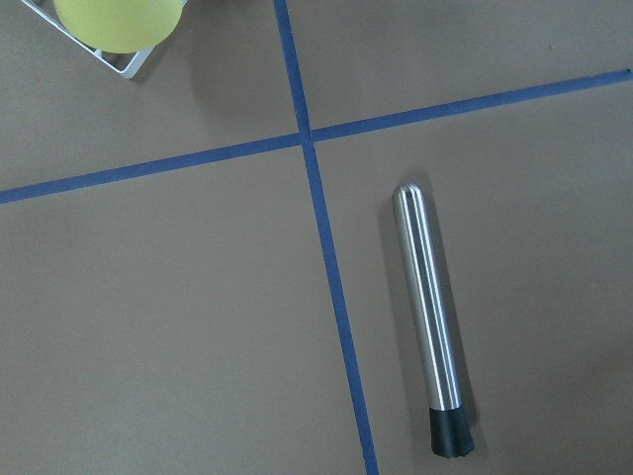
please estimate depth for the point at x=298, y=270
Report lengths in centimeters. 36.6
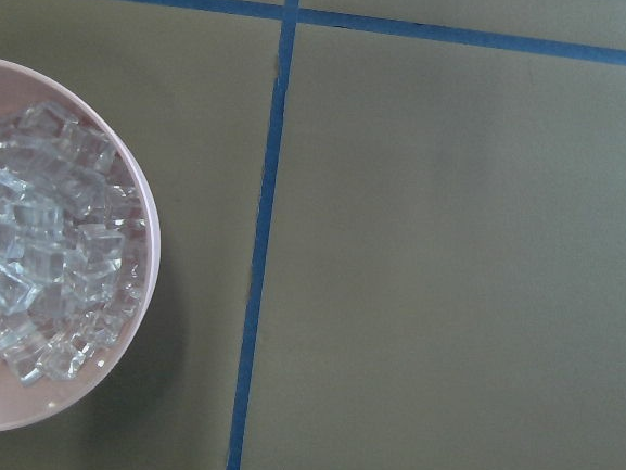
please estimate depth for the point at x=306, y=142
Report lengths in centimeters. 35.6
